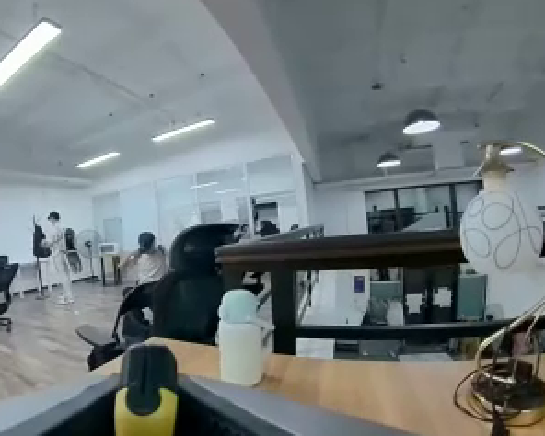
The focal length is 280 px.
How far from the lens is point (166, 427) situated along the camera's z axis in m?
0.069

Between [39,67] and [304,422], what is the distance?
13.897ft

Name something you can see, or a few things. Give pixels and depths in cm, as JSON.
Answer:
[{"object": "utility knife", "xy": [144, 431], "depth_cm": 6.5}]

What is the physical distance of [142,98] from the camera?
13.295 feet

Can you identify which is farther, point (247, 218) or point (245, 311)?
point (247, 218)

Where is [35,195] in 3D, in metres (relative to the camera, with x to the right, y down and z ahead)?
(-4.614, -0.551, 4.166)

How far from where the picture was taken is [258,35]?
1573 mm

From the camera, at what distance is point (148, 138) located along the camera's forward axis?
5.171 m

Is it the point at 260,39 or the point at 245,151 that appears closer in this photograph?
the point at 260,39

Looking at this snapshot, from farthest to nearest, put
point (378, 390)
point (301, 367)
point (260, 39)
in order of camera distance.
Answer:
point (260, 39)
point (301, 367)
point (378, 390)

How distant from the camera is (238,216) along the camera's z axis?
203.55 inches

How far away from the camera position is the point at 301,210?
4.981m

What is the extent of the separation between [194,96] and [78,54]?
217.3 centimetres

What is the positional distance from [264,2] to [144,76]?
208.5cm

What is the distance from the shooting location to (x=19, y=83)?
8.210 feet

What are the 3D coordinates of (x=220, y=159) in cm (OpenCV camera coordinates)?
(-95.2, -113.6, 527.0)

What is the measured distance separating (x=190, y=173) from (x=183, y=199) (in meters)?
0.527

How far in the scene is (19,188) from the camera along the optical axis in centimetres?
385.4
